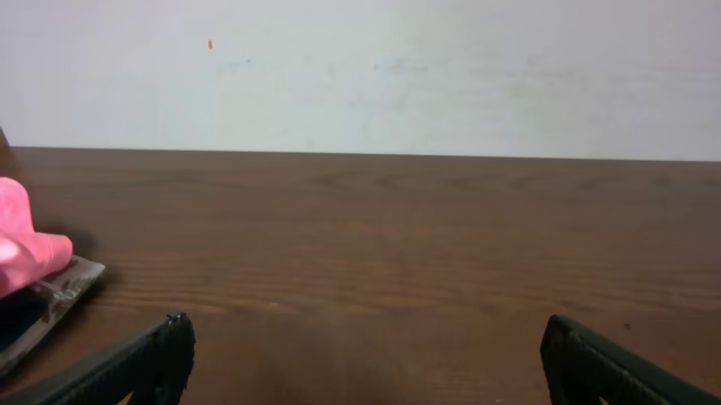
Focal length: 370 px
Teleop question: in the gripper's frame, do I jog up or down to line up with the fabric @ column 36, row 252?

Shift down.

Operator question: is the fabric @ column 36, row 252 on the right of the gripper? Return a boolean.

False

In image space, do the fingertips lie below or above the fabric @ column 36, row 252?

In the frame, the fingertips are below the fabric @ column 36, row 252.

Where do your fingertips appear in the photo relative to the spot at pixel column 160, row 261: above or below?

The fingertips appear below the spot at pixel column 160, row 261 in the photo.

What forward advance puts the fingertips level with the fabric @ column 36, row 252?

4.8 in in the pointing direction.

